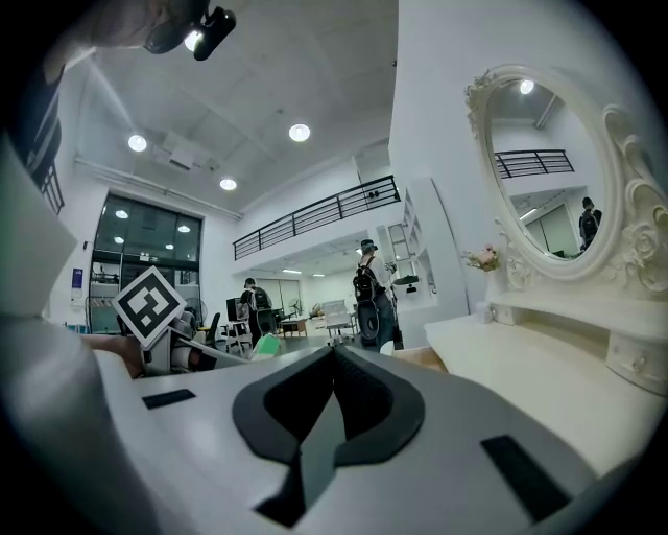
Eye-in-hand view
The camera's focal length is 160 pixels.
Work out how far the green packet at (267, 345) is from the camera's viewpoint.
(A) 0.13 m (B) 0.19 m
B
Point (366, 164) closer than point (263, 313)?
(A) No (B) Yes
A
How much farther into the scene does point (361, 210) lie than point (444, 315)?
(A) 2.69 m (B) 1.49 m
A
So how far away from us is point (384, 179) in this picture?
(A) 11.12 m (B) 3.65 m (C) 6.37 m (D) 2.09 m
B
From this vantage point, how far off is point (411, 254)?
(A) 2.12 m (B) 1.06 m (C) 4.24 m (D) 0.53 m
A
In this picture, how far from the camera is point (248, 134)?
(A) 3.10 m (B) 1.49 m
A
